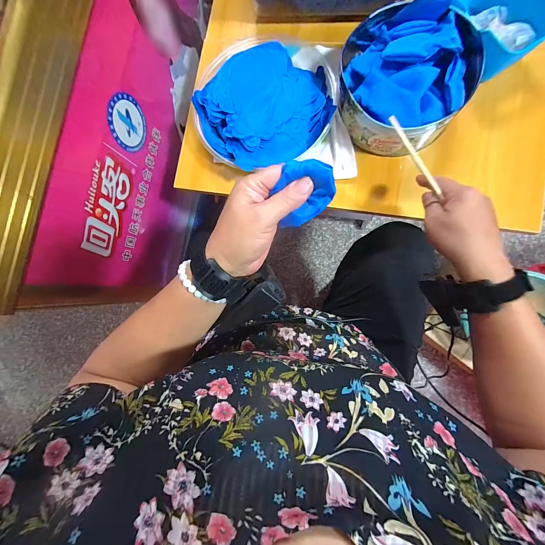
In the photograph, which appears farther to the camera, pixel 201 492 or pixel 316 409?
pixel 316 409

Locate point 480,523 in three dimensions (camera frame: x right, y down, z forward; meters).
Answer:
(0.123, 0.148, 0.149)

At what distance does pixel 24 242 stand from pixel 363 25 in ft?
1.85

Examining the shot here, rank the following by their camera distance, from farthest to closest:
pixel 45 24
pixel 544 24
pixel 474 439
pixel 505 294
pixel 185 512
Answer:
pixel 544 24
pixel 45 24
pixel 505 294
pixel 474 439
pixel 185 512

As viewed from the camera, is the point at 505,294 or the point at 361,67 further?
the point at 361,67

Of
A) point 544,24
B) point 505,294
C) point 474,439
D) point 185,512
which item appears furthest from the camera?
point 544,24

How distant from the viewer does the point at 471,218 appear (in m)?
0.29

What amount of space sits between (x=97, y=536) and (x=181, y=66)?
28.39 inches

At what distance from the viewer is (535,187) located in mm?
378

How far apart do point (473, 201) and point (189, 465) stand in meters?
0.37

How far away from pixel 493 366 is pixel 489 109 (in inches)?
15.55

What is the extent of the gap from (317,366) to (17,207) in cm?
38.4

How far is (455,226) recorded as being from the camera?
29.1 cm

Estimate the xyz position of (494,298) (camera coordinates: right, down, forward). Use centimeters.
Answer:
(23.2, 2.7, 26.5)

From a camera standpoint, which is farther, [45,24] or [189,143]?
[189,143]

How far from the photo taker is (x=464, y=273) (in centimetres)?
28.2

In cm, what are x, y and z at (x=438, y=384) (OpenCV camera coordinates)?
(52.2, 35.3, 79.7)

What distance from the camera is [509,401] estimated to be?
26.4 centimetres

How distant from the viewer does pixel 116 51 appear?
0.50m

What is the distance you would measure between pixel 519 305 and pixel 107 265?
1.974ft

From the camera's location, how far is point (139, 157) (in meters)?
0.49

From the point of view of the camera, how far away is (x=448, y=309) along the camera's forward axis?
31.6 cm

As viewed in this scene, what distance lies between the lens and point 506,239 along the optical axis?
81.9cm
